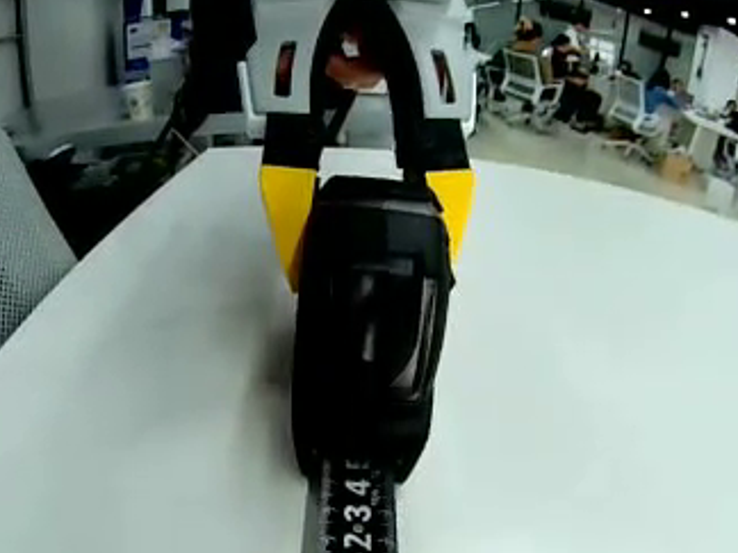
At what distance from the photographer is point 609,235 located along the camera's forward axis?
0.39 metres

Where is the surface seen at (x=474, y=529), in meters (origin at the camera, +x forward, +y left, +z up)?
(0.142, -0.036, -0.083)

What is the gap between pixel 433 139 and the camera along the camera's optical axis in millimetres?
190

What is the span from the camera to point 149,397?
7.23 inches

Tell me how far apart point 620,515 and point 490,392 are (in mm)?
78

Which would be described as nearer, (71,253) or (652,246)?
(71,253)

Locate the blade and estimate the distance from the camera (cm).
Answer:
(354, 540), 12.2 cm

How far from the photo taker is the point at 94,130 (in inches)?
39.12

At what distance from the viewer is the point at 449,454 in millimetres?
170

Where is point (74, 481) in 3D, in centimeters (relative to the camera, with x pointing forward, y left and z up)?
(14.1, 10.9, -7.2)

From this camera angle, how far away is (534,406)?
19.6 cm

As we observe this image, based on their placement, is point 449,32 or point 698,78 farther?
point 698,78

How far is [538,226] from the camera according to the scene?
0.38 meters

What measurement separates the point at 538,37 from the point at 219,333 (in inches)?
218.65

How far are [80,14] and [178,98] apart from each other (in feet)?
4.77

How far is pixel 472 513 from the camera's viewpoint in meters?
0.15

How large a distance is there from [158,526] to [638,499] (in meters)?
0.18

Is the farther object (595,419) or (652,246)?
(652,246)
